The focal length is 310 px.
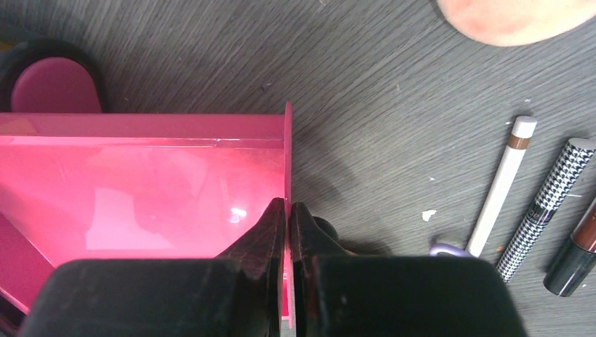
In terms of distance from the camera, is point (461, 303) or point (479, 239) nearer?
point (461, 303)

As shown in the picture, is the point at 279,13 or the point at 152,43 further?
the point at 152,43

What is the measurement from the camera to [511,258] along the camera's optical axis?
171 mm

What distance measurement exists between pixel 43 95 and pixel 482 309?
22.4cm

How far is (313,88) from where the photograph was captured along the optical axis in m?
0.156

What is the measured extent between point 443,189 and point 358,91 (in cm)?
7.3

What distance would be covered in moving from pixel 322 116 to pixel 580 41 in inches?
4.19

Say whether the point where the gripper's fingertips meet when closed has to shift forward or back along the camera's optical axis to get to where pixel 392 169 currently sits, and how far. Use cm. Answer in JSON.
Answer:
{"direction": "forward", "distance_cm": 2.1}

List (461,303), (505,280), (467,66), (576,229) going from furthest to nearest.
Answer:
(505,280) > (576,229) > (467,66) > (461,303)

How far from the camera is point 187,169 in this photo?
165 millimetres

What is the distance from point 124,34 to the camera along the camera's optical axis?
0.174 m

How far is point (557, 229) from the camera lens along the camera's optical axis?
159mm

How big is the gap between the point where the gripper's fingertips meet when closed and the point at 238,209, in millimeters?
46

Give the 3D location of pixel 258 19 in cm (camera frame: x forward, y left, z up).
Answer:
(14.4, 1.7, 7.3)

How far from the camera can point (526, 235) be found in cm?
15.7

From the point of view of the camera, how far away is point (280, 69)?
0.156 metres

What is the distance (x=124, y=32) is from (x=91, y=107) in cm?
6.0

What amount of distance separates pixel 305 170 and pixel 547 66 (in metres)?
0.125

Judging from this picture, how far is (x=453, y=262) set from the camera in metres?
0.034

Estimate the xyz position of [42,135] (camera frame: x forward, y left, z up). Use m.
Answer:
(0.131, 0.109, 0.016)

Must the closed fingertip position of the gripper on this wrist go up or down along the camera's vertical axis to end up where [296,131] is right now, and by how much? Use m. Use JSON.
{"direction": "up", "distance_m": 0.042}

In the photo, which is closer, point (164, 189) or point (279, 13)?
point (279, 13)

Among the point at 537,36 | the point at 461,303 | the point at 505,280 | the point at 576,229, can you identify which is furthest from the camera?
the point at 505,280

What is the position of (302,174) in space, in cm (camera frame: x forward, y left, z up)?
(19.4, -0.5, -0.1)

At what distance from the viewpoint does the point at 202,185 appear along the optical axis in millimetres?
172

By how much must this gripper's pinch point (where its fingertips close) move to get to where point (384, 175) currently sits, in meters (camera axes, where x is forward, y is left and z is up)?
(0.024, -0.055, 0.016)

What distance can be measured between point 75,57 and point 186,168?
101mm
